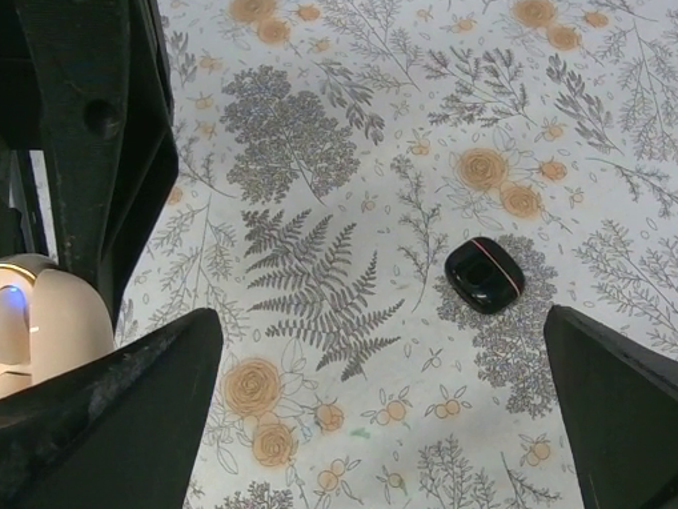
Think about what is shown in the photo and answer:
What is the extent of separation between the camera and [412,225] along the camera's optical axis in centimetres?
43.3

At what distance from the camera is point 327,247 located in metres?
0.43

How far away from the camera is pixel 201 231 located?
45.3 cm

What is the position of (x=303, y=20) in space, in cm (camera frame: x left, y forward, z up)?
(3.3, 54.0, 21.9)

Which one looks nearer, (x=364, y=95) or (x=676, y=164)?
(x=676, y=164)

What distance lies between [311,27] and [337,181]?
0.567ft

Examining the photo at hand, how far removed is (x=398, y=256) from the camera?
16.68 inches

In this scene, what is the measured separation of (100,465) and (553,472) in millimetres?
323

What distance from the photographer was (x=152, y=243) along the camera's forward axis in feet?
1.49

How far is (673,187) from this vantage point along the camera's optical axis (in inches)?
16.54

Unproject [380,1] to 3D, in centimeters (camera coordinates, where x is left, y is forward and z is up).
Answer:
(-4.0, 54.0, 23.9)

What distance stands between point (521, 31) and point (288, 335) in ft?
1.11

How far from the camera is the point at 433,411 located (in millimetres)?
372

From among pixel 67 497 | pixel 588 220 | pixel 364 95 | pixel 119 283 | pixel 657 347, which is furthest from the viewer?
pixel 364 95

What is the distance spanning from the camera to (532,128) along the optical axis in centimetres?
45.9

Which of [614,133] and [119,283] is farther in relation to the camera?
[614,133]

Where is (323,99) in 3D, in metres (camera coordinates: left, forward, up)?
(0.013, 0.496, 0.133)

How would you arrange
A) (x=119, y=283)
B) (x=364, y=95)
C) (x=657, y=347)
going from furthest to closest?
(x=364, y=95) > (x=657, y=347) > (x=119, y=283)

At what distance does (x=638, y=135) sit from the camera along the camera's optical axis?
0.44m

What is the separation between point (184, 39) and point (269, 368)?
32.9cm

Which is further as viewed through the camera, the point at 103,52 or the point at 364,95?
the point at 364,95

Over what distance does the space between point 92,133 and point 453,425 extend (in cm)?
29.3

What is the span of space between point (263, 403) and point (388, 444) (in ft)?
0.29
